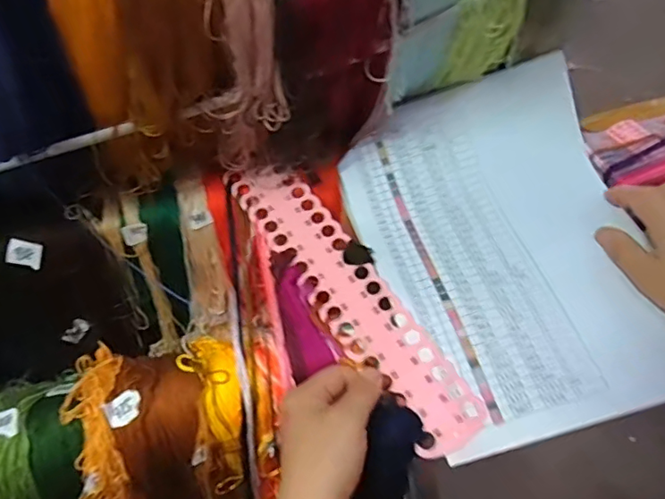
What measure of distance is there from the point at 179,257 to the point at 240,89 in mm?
180

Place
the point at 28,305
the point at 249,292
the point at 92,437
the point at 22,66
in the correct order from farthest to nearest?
the point at 28,305 → the point at 249,292 → the point at 92,437 → the point at 22,66

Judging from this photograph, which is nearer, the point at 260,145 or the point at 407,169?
the point at 260,145

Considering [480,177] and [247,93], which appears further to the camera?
[480,177]

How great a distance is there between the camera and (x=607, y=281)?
0.422 meters

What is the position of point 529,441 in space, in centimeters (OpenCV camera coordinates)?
(13.1, 12.8, 36.5)

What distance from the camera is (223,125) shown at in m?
0.413

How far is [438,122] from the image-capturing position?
0.486 metres

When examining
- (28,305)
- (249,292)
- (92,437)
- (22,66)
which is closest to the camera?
(22,66)

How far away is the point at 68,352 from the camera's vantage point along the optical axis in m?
0.506

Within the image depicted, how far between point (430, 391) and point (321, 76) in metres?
0.238

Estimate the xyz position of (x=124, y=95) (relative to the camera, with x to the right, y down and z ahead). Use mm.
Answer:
(-144, -107, 360)

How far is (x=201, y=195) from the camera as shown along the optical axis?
46.7cm

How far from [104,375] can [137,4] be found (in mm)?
260

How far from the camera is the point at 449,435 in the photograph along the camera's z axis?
14.36 inches

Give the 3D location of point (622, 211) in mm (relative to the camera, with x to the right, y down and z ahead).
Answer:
(232, -31, 442)

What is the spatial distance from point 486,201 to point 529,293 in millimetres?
93

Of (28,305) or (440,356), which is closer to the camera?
(440,356)

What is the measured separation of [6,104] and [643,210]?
1.504 feet

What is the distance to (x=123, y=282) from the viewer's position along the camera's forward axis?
502 mm

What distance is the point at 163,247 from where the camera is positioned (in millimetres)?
473

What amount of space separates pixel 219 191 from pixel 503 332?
0.261 metres

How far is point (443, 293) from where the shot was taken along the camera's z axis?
41.6 centimetres
